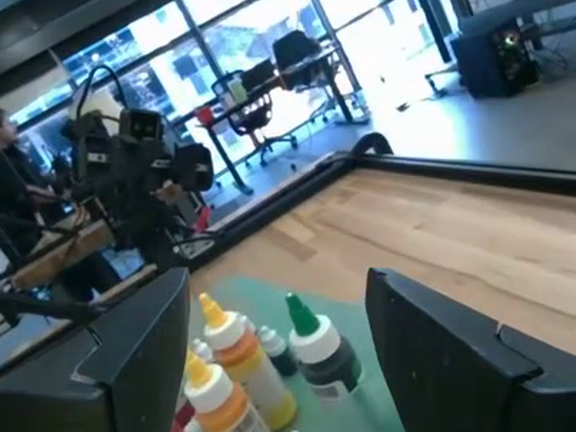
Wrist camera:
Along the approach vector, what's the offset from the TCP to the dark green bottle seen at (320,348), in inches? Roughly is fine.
5 inches
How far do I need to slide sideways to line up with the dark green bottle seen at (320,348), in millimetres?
Right 33 millimetres
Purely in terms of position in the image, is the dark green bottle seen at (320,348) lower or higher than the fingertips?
Lower
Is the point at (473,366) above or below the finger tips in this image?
Below
